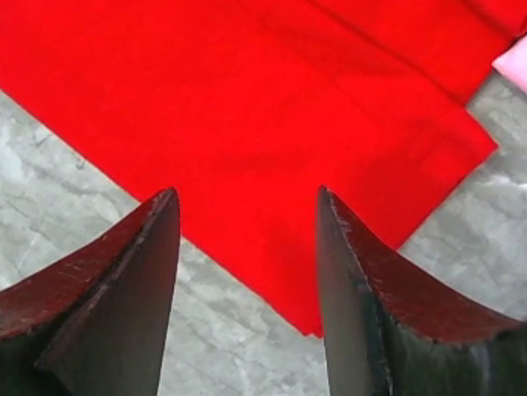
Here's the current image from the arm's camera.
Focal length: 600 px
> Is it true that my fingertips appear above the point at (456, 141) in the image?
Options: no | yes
no
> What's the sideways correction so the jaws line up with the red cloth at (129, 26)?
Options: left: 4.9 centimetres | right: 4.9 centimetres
left: 4.9 centimetres
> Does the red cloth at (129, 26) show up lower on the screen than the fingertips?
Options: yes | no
no
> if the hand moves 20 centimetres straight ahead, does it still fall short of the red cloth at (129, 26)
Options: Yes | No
No
